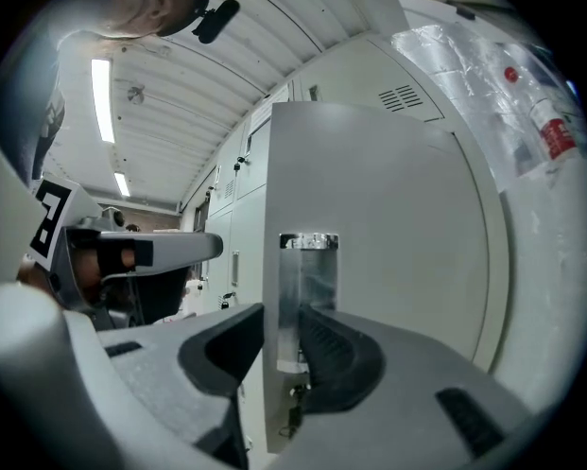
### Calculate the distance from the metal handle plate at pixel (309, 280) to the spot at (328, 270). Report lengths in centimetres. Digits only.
1.6

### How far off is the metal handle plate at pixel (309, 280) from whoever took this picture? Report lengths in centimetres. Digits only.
10.7

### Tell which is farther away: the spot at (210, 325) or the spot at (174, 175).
spot at (174, 175)

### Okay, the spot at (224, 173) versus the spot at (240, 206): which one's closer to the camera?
spot at (240, 206)

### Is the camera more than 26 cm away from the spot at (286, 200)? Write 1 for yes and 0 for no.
0

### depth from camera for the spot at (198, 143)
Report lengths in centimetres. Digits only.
168.3

